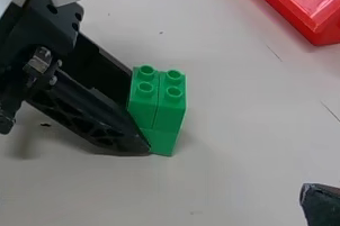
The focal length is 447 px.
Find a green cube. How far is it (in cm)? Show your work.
Position in the image: (163, 108)
Opposite edges: (150, 151), (161, 71)
Apparent span = sqrt((161 - 150)^2 + (151 - 71)^2) = 81 px
Real span: about 4.4 cm
Distance from the camera = focal length * real span / apparent span = 447 * 4.4 / 81 = 24.3 cm
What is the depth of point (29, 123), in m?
0.253
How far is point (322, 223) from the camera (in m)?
0.093
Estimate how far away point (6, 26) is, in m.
0.199
